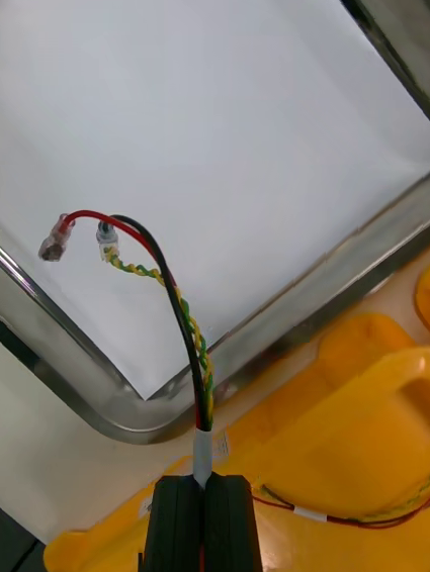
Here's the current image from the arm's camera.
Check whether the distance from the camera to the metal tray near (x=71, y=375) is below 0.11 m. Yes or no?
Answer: no
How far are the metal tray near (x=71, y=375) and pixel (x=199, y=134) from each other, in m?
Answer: 0.143
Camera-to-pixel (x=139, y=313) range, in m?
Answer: 0.229
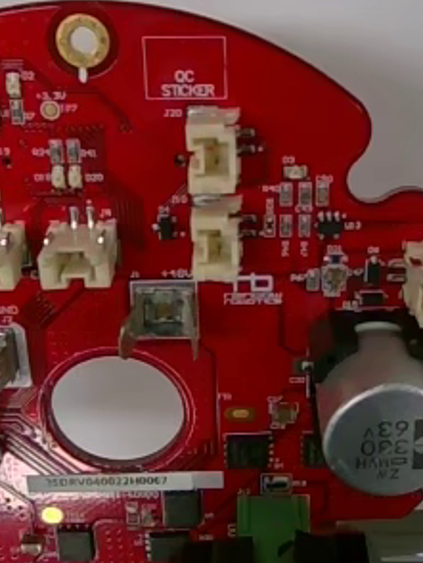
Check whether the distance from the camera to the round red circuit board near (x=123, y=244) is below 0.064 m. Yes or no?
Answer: no
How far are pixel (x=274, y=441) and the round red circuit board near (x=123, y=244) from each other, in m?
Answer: 0.040
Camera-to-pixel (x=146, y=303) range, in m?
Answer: 0.110
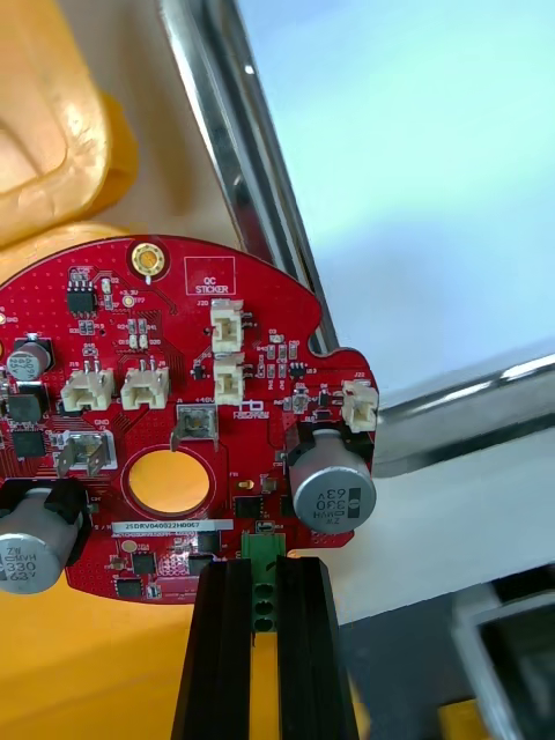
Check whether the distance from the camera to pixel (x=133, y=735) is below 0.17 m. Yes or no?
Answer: no
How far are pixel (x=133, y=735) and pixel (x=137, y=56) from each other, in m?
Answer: 0.386
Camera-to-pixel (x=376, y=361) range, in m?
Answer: 0.241
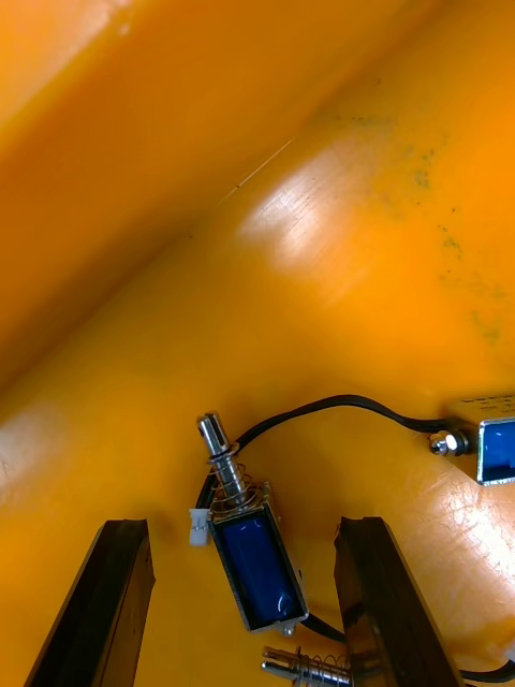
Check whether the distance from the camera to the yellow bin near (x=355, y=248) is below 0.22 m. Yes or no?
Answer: yes
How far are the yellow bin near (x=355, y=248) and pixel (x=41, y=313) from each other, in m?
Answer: 0.071
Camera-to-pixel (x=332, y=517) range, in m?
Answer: 0.111
